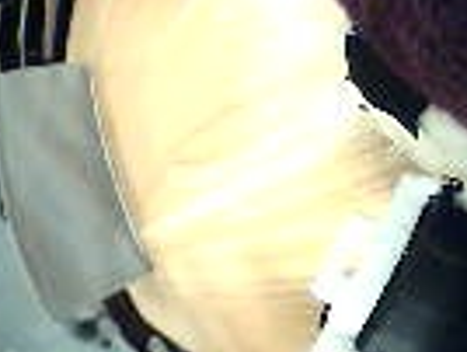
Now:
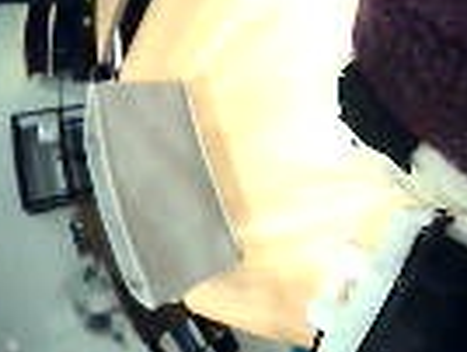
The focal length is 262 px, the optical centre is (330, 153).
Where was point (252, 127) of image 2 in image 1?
[125, 101]
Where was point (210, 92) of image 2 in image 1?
[102, 68]
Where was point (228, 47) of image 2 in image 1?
[109, 10]
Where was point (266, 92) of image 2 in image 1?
[129, 53]
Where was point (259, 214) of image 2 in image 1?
[147, 213]
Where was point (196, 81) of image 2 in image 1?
[95, 59]
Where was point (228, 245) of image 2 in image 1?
[130, 251]
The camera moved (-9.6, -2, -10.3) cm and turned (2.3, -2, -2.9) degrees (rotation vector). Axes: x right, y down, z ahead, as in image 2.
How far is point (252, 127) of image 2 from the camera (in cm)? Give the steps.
Same point in image 1: (125, 101)
Lens distortion: too large to triangulate
Depth by eye ≈ 33.2 cm
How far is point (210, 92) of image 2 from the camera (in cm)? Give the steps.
Same point in image 1: (102, 68)
Lens distortion: too large to triangulate
Depth by eye ≈ 37.7 cm
